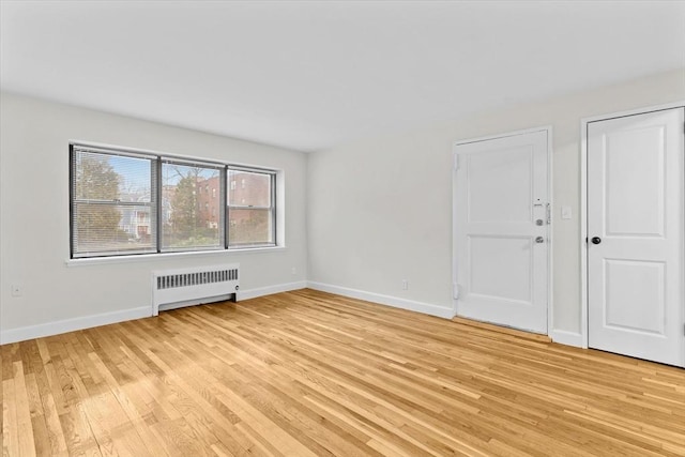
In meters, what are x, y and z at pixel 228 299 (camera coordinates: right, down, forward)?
(-1.71, 1.06, 4.91)

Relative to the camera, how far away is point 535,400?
7.06 ft

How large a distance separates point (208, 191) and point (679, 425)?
5.14 metres

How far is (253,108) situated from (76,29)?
1.62 m

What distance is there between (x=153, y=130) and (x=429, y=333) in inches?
160

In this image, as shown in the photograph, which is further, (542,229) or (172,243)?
(172,243)

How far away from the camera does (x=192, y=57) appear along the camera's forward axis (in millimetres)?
2467

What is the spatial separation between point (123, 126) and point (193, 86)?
150cm

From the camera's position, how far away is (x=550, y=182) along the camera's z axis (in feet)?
10.7

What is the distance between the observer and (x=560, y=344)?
3.17m

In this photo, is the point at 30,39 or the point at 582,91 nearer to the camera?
the point at 30,39

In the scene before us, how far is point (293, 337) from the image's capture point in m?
3.35

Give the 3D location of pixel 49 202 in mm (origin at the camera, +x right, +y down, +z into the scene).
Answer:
(-3046, -267, 3404)

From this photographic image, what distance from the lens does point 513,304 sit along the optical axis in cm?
353

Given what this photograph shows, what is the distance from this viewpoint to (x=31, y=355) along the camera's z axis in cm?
286

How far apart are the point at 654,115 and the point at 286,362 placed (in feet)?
12.2

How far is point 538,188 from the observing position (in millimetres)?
3338

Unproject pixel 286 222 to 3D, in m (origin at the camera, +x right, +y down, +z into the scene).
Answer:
(-0.95, -0.11, 5.56)

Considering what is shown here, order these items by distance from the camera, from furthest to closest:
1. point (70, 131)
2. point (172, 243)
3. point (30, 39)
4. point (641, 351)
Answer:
1. point (172, 243)
2. point (70, 131)
3. point (641, 351)
4. point (30, 39)

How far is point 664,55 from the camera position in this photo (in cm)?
244

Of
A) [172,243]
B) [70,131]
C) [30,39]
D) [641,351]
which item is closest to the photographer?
[30,39]

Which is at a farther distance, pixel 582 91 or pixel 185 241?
pixel 185 241

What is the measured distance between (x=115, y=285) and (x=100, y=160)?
1475mm
